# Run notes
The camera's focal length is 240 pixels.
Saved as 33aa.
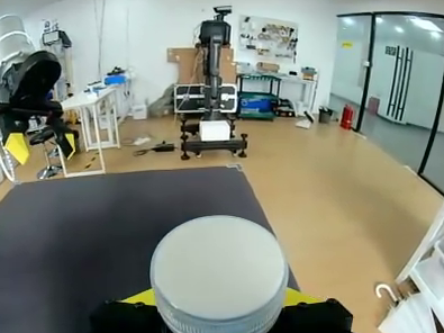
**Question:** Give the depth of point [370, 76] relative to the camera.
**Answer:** It's roughly 3.26 metres from the lens.

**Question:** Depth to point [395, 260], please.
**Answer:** I'd estimate 1.24 metres.

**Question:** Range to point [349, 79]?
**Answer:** Around 3.77 metres.

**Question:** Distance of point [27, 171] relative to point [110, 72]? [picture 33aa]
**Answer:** I'd say 1.88 metres.

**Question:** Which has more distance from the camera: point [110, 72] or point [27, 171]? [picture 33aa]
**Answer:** The farther one is point [110, 72].

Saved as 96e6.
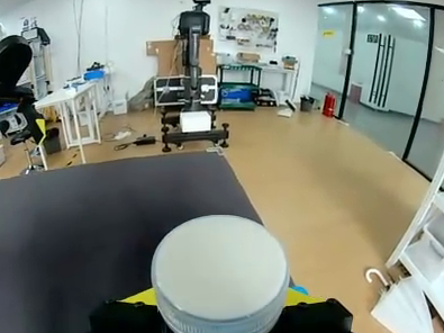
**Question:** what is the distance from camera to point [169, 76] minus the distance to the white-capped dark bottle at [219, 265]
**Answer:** The gap is 3.36 metres.

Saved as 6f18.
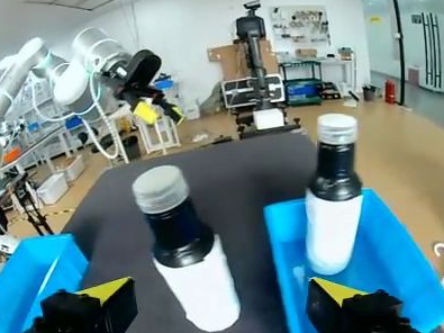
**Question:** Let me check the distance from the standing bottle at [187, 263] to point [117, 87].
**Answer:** They're about 0.39 metres apart.

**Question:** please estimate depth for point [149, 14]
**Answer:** 3.53 metres or so.

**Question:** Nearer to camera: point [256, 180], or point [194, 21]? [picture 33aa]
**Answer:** I'd say point [256, 180].

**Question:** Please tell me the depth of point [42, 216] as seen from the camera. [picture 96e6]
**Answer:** That's 0.35 metres.

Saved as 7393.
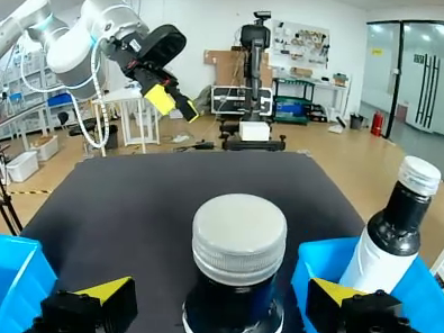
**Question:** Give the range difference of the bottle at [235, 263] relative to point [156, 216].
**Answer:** Around -0.33 metres, I think.

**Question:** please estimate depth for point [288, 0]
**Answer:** Maybe 3.44 metres.

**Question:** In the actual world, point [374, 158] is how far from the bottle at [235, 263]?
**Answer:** About 3.32 metres.

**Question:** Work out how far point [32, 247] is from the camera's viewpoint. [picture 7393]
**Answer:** Point [32, 247] sits about 0.23 metres away.

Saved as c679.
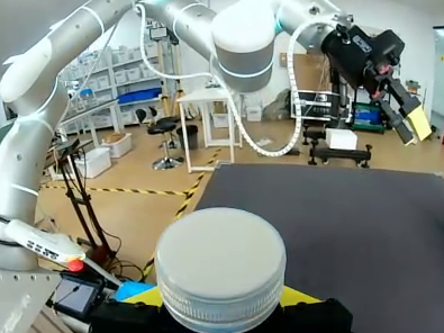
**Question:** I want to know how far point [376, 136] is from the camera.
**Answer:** Approximately 3.08 metres.

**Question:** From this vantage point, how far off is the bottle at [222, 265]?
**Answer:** Its depth is about 0.07 metres.

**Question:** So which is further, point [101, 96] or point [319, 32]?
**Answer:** point [101, 96]

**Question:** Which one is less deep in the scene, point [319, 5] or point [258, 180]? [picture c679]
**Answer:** Going with point [319, 5].

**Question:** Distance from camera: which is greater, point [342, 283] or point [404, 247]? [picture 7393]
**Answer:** Point [342, 283] is the more distant one.

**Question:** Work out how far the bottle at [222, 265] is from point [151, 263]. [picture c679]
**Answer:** 1.40 metres

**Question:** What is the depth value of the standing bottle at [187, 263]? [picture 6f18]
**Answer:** Depth: 0.18 metres.

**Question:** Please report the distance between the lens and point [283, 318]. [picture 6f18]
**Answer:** Maybe 0.23 metres.

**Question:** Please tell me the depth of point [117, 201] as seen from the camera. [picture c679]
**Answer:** I'd say 1.94 metres.

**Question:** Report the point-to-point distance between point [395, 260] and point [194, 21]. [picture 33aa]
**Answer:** Around 4.20 metres, point to point.

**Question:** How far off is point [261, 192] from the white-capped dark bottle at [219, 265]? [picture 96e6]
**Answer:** Looks like 1.82 metres.

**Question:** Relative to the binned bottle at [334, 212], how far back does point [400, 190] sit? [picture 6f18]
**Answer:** The gap is 1.27 metres.

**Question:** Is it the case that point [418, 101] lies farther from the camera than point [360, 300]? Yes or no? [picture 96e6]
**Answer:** Yes.

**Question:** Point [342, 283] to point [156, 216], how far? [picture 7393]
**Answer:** Around 0.32 metres, point to point.

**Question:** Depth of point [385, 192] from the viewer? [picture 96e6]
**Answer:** Maybe 1.92 metres.

